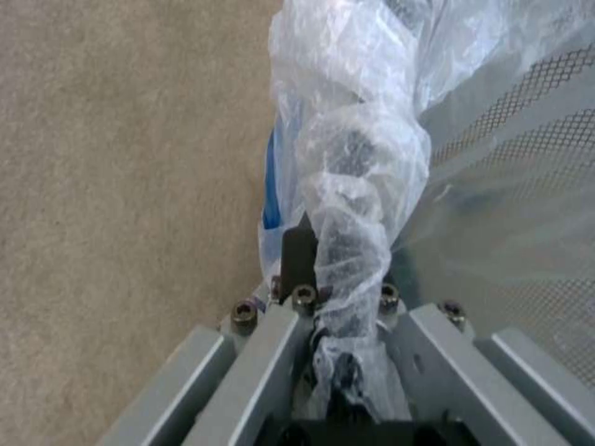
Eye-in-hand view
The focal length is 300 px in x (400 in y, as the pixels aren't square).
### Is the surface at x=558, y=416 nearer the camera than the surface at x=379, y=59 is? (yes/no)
Yes

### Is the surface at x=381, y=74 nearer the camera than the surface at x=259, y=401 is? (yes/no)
No

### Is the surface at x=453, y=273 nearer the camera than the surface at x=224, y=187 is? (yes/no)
Yes

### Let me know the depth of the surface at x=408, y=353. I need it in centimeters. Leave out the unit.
9.1

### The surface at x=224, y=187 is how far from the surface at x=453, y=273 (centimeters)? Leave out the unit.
27.6

